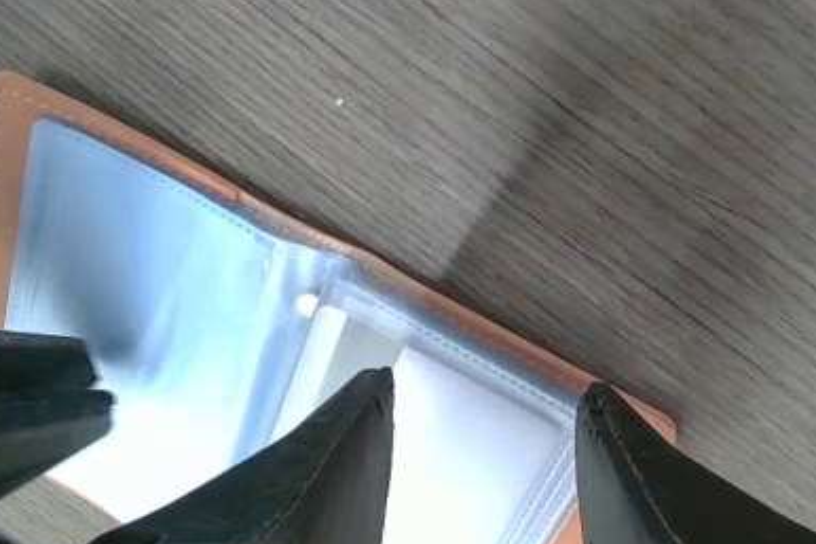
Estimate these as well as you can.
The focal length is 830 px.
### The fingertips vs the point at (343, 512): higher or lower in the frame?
higher

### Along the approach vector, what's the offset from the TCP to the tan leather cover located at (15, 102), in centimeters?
5.8 cm

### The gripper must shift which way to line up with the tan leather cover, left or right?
left

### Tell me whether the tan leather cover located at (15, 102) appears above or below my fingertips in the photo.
above

